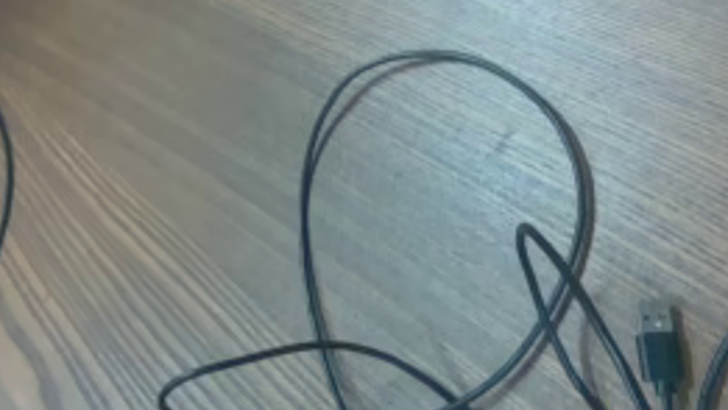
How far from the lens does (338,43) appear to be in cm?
46.5

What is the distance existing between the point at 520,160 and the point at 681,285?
87mm

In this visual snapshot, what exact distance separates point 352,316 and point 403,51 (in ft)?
0.424

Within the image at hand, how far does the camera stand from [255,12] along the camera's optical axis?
0.509 m

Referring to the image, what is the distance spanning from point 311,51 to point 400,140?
8.3 cm

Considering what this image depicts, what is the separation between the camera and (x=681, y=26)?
35.7 centimetres

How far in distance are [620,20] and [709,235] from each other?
9.9 centimetres

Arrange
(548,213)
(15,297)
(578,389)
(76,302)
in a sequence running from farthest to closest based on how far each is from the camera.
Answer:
(15,297) → (76,302) → (548,213) → (578,389)

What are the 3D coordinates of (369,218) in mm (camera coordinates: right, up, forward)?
(3, -6, 427)

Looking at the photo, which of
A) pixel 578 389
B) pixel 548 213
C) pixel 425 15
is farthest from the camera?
pixel 425 15

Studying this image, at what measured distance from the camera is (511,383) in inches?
14.42

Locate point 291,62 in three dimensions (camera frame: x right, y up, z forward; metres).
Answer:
(-0.038, 0.077, 0.482)

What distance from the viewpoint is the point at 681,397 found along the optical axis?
327 mm

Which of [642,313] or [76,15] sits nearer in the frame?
[642,313]

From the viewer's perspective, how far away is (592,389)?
1.137 ft

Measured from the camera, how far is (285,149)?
469 millimetres

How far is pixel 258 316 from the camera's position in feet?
1.491

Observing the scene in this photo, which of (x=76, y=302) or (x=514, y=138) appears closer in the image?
(x=514, y=138)

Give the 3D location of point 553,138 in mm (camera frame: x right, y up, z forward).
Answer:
(80, 29, 380)

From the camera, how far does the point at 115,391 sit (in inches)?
19.81

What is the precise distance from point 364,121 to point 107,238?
0.617 feet

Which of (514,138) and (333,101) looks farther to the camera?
(333,101)

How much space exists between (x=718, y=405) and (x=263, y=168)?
0.828 feet
